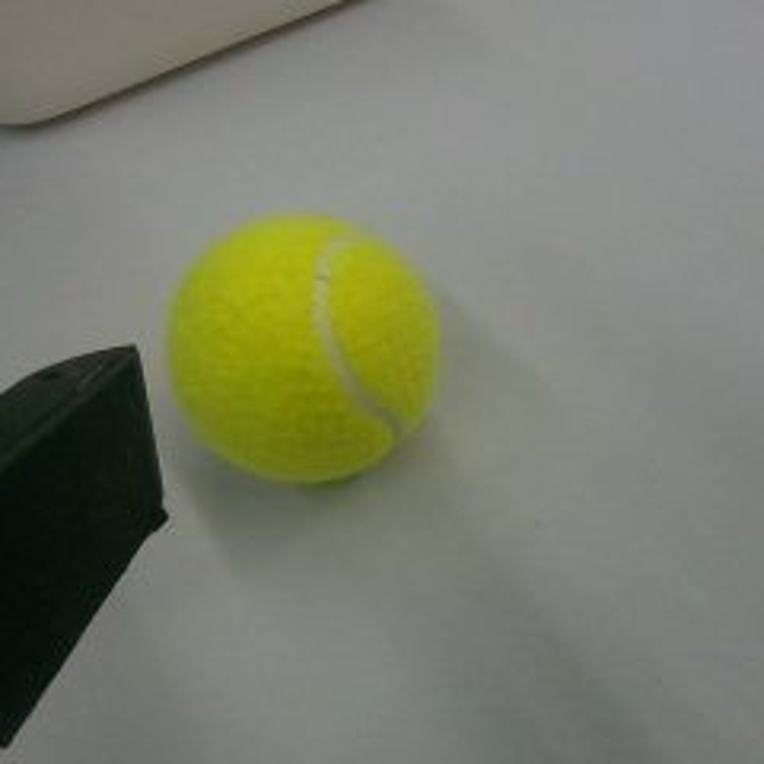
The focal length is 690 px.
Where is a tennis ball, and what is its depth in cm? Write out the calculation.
Location: (304, 348)
Opposite edges: (167, 348), (437, 348)
Size in pixels = 437 - 167 = 270 px
Physical size ≈ 6.2 cm
Depth = focal length * physical size / size in pixels = 690 * 6.2 / 270 = 15.8 cm
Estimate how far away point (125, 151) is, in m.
0.285
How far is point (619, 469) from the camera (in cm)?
19.2
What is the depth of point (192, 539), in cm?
18.2
